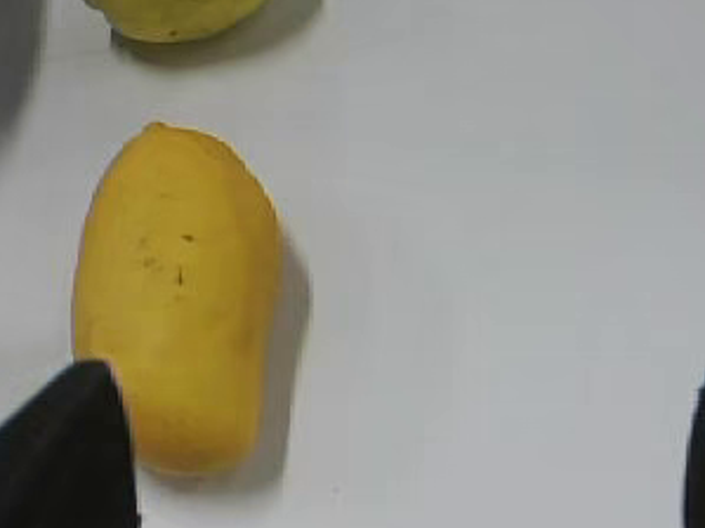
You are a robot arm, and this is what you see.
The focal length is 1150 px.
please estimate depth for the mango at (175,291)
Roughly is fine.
That's 34 cm.
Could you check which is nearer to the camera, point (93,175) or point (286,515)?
Point (286,515) is the nearer one.
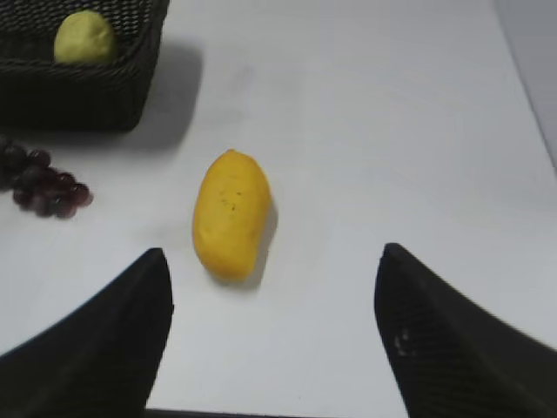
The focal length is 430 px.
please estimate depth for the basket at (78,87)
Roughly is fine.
That's 38 cm.
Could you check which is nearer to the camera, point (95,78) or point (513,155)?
Point (95,78) is the nearer one.
